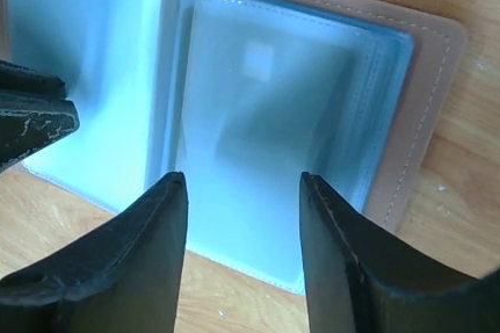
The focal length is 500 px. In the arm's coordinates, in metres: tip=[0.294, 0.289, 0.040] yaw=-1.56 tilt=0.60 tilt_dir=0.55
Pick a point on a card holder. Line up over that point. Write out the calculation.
Card holder: pixel (248, 77)
Going straight down, the gripper lands at: (247, 156)
Gap right in the picture ≈ 0.001 m
Gap up in the picture ≈ 0.028 m
Picture right, in the arm's axes = (cos(yaw), sin(yaw)) = (cos(-1.56), sin(-1.56)) = (0.011, -1.000)
Picture up, in the arm's axes = (-sin(yaw), cos(yaw)) = (1.000, 0.011)
Move = gap right × picture right + gap up × picture up = 0.001 × (0.011, -1.000) + 0.028 × (1.000, 0.011) = (0.028, -0.001) m
New position = tip + move = (0.294, 0.289) + (0.028, -0.001) = (0.322, 0.288) m
Distance to move = √(0.028² + (-0.001)²) = 0.028 m
Lined up before the move (within 0.02 m)? 0.028 ≥ 0.02, so no
